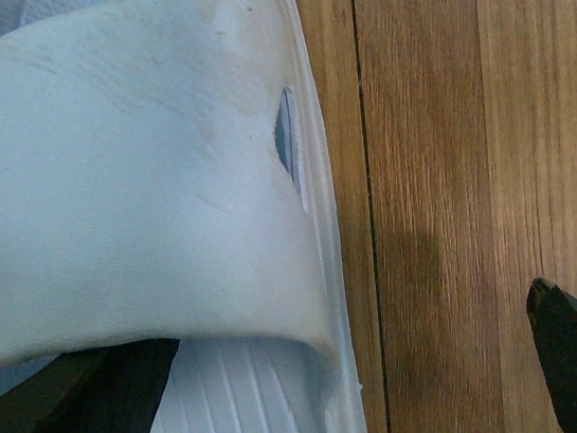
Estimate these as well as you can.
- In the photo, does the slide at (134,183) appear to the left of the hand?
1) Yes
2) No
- 1
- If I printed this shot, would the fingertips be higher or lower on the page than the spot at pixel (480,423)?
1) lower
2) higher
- 2
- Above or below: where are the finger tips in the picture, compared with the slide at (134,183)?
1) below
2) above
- 1
